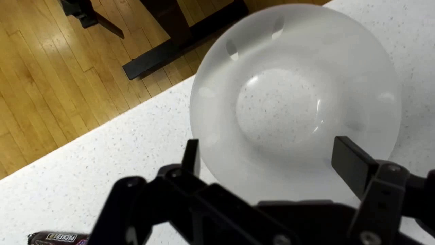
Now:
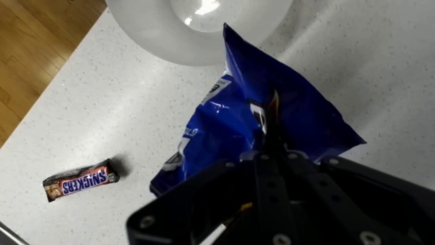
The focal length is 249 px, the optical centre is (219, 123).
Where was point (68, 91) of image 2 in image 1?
[96, 151]
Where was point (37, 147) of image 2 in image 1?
[37, 196]
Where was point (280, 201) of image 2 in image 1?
on the gripper
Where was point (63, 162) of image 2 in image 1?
[59, 221]
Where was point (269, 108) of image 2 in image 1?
moved
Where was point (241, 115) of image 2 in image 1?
moved
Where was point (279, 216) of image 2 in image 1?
on the gripper
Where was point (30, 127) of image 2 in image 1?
[38, 173]
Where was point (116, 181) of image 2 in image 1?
out of view
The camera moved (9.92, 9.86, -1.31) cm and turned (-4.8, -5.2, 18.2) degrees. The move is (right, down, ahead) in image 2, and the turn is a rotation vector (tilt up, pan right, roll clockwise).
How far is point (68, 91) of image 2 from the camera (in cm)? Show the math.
Same point in image 1: (96, 151)
Lens distortion: small
Corrected for the turn = (96, 151) rotated by (4.8, 5.2, -18.2) degrees = (135, 161)
Disparity in y = 161 - 91 = 70 px
Pixels from centre = 161 - 123 = 38 px
Depth = (focal length * move down - pixels from centre * move ahead) / disparity = (249 * 9.86 - 38 * (-1.31)) / 70 = (2455.14 - (-49.78)) / 70 = 2504.92 / 70 = 35.8 cm
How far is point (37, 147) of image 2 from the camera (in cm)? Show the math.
Same point in image 1: (37, 196)
Lens distortion: small
Corrected for the turn = (37, 196) rotated by (4.8, 5.2, -18.2) degrees = (99, 216)
Disparity in y = 216 - 147 = 69 px
Pixels from centre = 216 - 123 = 93 px
Depth = (focal length * move down - pixels from centre * move ahead) / disparity = (249 * 9.86 - 93 * (-1.31)) / 69 = (2455.14 - (-121.83)) / 69 = 2576.97 / 69 = 37.3 cm
